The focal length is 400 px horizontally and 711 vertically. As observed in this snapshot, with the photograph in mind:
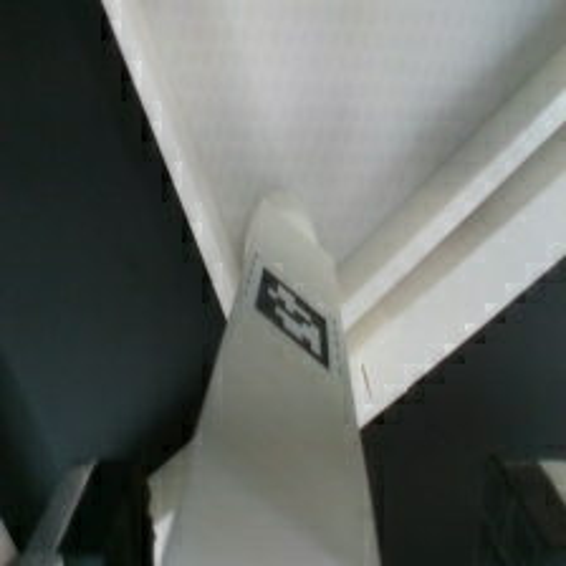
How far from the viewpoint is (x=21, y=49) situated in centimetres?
16.9

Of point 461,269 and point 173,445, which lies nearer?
point 461,269

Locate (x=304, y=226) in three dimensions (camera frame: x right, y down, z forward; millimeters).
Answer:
(8, -13, 178)

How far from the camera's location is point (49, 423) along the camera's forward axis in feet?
0.659

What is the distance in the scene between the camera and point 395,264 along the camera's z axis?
0.579ft

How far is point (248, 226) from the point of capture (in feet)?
0.614

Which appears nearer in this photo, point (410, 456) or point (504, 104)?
point (504, 104)

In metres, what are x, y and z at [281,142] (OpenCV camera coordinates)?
(-0.002, -0.035, 0.183)

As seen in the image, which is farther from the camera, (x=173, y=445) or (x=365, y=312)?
(x=173, y=445)

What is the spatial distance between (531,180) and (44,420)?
23.7 cm

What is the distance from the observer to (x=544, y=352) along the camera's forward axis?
0.212 m

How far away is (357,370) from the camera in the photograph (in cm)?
17.7

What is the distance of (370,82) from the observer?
0.592 feet

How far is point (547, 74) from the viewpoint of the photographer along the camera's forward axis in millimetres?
179

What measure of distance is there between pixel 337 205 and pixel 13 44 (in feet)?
0.479

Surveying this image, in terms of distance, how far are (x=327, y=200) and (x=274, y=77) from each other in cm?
4.0

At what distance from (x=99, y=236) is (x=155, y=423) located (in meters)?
0.059

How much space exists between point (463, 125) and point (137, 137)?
5.88 inches

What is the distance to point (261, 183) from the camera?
18.5 centimetres

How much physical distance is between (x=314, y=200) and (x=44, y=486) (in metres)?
0.162

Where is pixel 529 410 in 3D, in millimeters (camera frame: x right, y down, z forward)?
(132, 40, 218)
